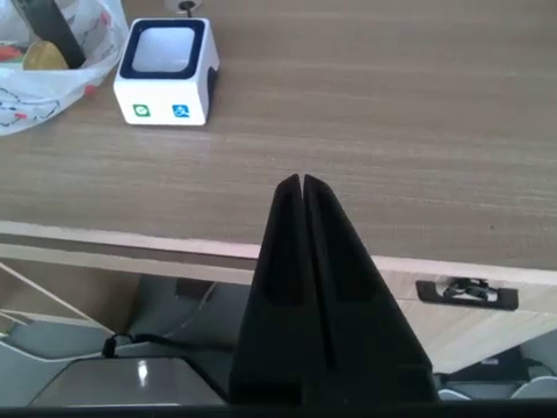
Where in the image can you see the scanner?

[166, 70]

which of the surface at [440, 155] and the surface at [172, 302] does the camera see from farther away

the surface at [172, 302]

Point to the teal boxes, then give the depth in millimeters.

No teal boxes in view, so I can't say.

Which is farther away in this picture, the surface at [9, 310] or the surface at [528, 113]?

the surface at [9, 310]

